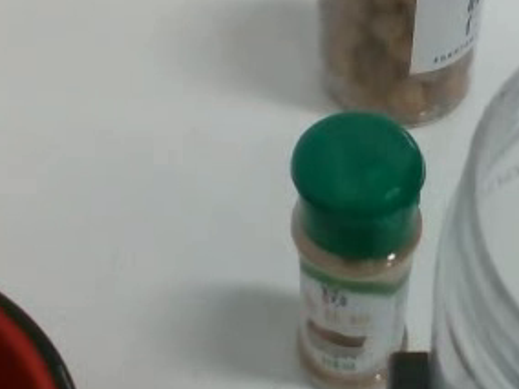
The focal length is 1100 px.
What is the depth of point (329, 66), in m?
0.433
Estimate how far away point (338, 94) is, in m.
0.439
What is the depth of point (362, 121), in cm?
30.3
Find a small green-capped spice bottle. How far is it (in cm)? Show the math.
Position in the image: (357, 167)
Opposite edges: (300, 254), (412, 254)
Size in pixels = 412 − 300 = 112 px
Actual size ≈ 3.1 cm
Depth = focal length × actual size ÷ size in pixels = 1100 × 3.1 ÷ 112 = 30.4 cm
